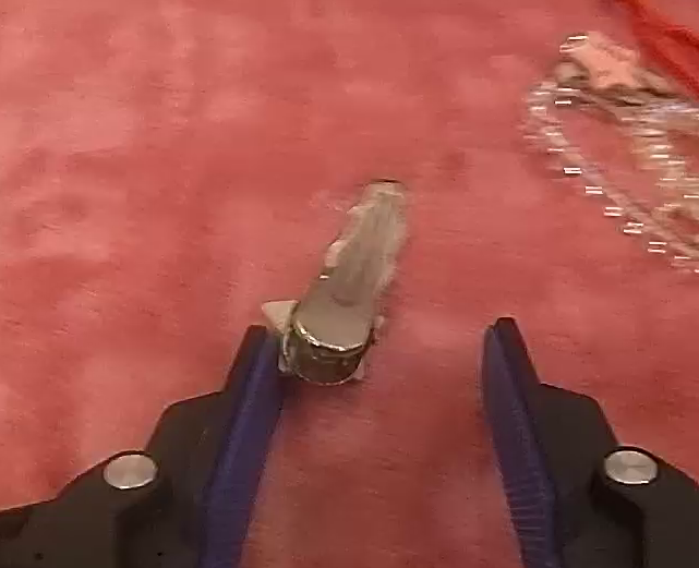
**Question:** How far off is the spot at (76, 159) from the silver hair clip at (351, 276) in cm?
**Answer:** 7.7

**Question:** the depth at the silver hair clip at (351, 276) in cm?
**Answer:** 12.7

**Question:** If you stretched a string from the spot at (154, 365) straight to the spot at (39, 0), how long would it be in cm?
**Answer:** 13.8

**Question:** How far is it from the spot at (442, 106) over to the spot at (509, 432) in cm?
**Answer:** 10.0

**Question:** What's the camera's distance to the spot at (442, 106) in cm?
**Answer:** 17.1

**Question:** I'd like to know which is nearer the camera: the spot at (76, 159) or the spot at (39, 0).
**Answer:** spot at (76, 159)

